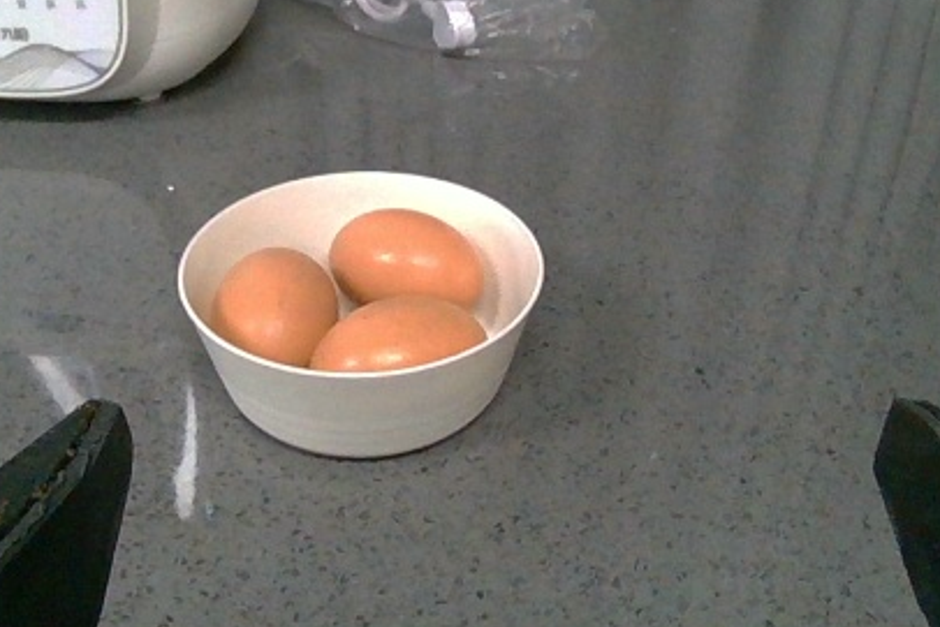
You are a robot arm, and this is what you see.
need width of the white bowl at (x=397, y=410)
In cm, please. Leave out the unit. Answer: 10.8
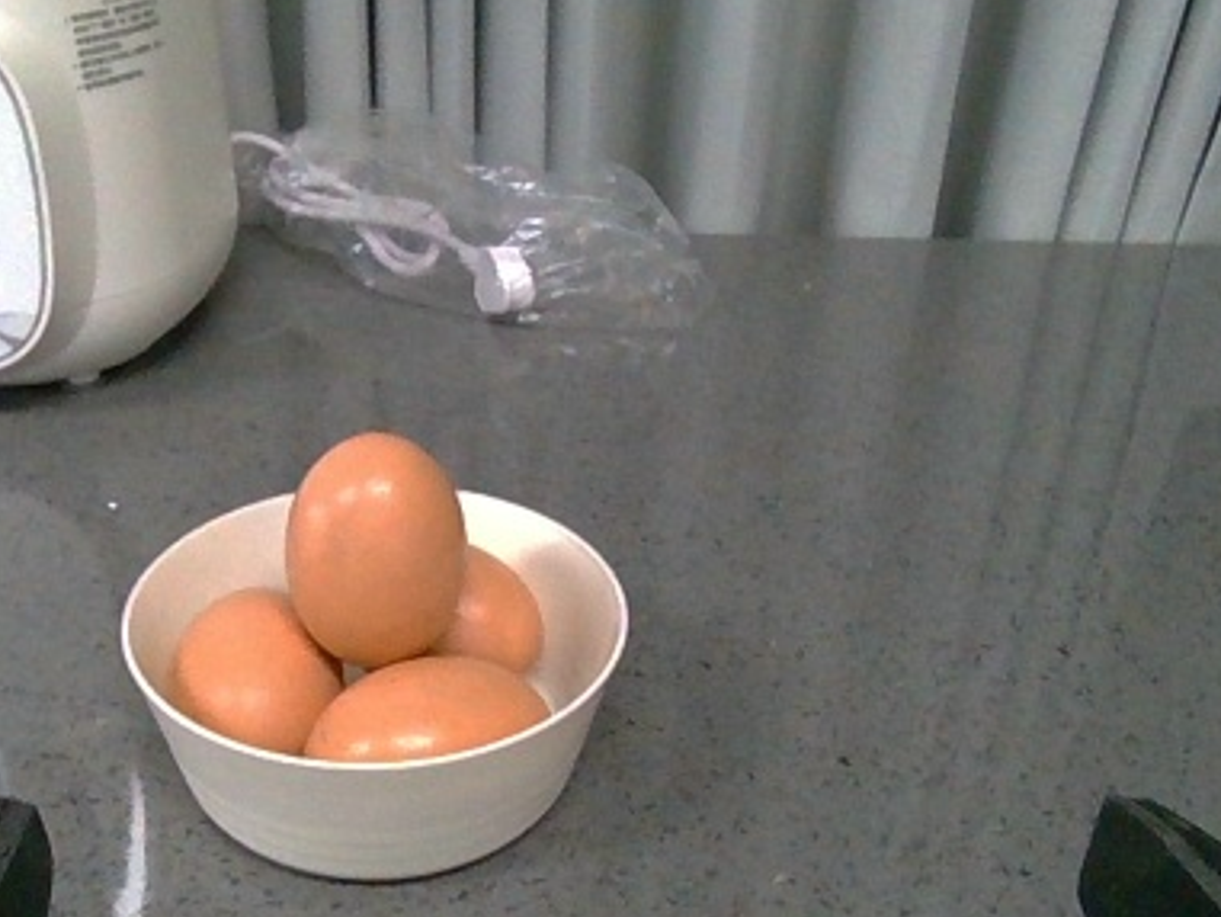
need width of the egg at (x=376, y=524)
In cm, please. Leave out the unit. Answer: 4.0
